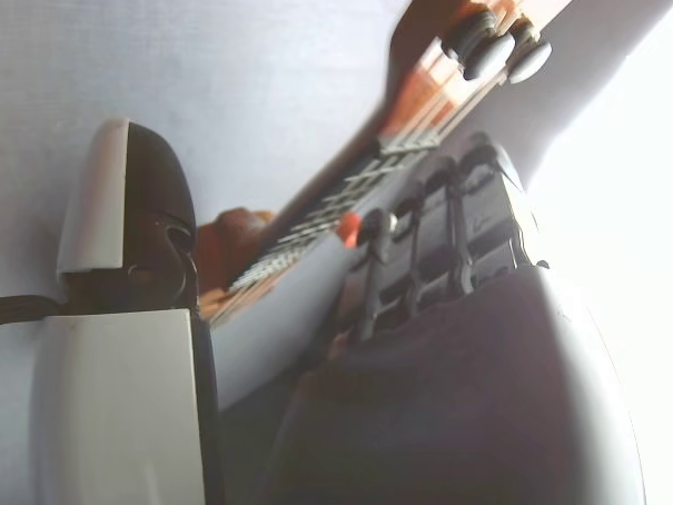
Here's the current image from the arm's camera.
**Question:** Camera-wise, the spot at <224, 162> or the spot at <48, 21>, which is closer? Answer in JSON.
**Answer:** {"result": "spot at <48, 21>"}

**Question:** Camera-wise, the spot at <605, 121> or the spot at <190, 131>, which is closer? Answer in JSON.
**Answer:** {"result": "spot at <190, 131>"}

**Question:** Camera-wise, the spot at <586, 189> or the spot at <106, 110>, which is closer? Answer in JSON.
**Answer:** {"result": "spot at <106, 110>"}

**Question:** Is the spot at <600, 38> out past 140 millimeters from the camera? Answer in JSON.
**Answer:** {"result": true}

